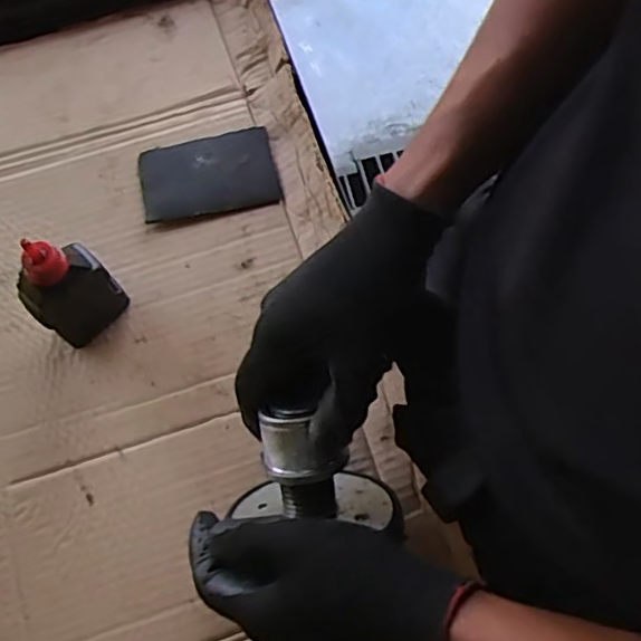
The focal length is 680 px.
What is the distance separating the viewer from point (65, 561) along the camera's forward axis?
0.487m

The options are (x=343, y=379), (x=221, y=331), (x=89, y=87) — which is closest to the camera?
(x=343, y=379)

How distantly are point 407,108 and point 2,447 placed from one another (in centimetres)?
127.6

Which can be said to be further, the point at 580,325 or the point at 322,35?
the point at 322,35

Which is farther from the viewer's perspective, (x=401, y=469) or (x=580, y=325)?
(x=401, y=469)

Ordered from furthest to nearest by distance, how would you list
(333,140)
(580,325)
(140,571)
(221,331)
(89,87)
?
(333,140) → (89,87) → (221,331) → (140,571) → (580,325)

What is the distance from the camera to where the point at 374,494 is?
1.494 feet

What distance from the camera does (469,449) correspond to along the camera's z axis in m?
0.360

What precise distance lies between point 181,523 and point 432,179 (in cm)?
30.8

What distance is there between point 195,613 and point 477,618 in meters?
0.228

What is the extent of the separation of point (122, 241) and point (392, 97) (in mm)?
1159

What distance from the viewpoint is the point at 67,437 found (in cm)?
51.3

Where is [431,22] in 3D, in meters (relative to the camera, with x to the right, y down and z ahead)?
(0.266, -0.714, 1.619)

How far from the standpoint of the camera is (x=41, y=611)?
1.561ft

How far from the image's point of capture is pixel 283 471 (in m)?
0.411

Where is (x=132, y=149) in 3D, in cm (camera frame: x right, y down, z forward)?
(-16.2, -14.7, 58.0)

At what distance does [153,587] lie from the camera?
482 millimetres

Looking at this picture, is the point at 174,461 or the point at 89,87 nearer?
the point at 174,461

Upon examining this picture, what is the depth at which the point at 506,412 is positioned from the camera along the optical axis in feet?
0.992

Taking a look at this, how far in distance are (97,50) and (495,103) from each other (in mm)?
411

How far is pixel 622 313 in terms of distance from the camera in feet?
0.824

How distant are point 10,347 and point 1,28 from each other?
29.7 centimetres

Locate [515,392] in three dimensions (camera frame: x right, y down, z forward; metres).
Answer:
(0.085, 0.031, 0.295)
